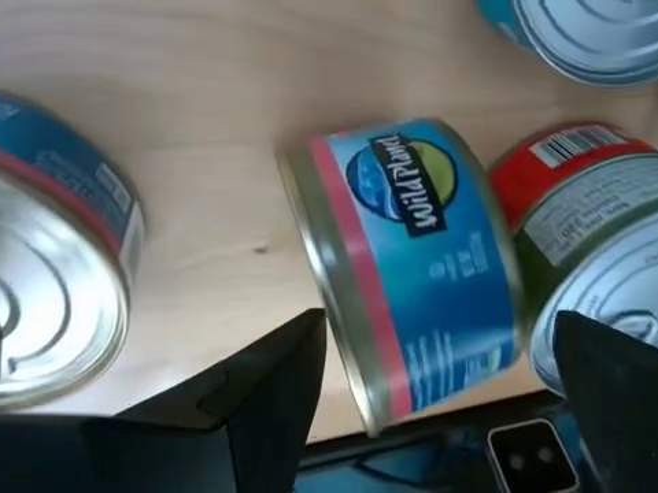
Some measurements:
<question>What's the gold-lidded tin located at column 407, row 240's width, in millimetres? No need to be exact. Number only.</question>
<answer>44</answer>
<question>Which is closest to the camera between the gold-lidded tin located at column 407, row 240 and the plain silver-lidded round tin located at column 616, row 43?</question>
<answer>gold-lidded tin</answer>
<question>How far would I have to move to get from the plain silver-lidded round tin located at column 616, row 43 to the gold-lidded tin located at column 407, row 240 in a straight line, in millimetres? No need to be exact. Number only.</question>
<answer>85</answer>
